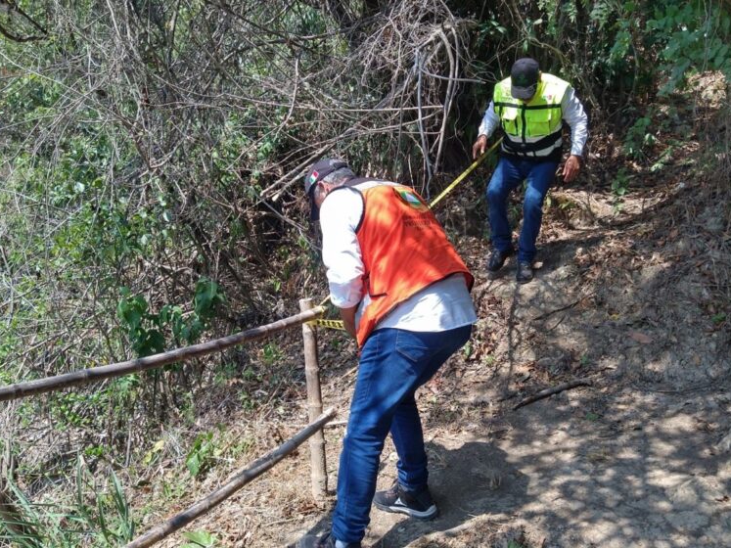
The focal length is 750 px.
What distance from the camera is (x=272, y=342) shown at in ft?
20.8

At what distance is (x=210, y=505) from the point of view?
3.34m

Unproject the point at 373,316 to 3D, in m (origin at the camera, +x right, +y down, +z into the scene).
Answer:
(0.03, 0.18, 3.10)

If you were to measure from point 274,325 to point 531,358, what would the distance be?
2.14 metres

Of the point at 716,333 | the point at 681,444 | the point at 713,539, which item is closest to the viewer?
the point at 713,539

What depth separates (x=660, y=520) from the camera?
10.9 ft

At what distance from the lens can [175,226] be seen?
5.86m

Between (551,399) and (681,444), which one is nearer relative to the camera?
(681,444)

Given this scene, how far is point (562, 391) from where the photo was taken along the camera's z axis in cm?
470

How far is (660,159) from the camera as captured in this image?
260 inches

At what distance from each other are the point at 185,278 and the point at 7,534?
305 centimetres

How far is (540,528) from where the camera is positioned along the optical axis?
339 cm

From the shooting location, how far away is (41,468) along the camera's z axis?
5538mm

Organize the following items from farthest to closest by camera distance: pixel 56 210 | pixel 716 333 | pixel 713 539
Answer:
1. pixel 56 210
2. pixel 716 333
3. pixel 713 539

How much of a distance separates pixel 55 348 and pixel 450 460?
10.8 feet

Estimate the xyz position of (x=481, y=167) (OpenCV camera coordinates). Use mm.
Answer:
(1026, -935, 6633)

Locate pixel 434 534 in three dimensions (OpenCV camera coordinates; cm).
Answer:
(32, 119, 344)

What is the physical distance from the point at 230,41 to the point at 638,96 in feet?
12.6

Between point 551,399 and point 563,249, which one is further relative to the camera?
point 563,249

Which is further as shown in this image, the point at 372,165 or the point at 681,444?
the point at 372,165

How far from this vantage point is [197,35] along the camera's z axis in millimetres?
5858

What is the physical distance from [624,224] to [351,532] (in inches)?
148

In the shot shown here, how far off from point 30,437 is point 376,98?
3.64 meters
